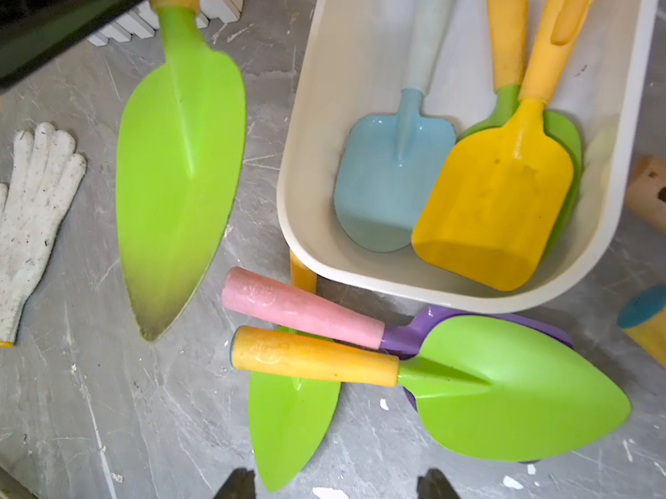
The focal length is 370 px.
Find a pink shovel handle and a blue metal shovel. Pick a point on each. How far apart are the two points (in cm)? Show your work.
Pink shovel handle: at (257, 296), depth ≈ 22.5 cm
Blue metal shovel: at (397, 147), depth ≈ 24.8 cm
Offset across the image ≈ 12.7 cm
Depth offset = 24.8 - 22.5 = 2.3 cm
Straight-line distance = sqrt(offset across the image^2 + depth offset^2) = sqrt(12.7^2 + 2.3^2) = 12.9 cm
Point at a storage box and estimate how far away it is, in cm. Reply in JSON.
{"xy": [364, 11], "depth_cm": 25.2}
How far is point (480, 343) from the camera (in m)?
0.215
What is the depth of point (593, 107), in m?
0.202
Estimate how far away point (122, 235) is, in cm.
15.1
